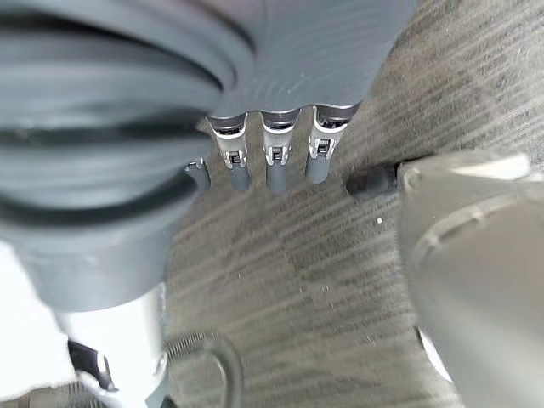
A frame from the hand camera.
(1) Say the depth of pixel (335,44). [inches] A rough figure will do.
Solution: approximately 3 in
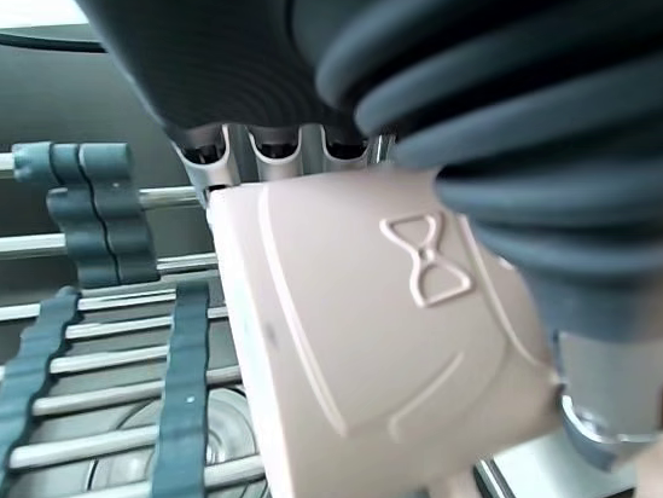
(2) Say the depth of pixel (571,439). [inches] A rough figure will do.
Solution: approximately 4 in
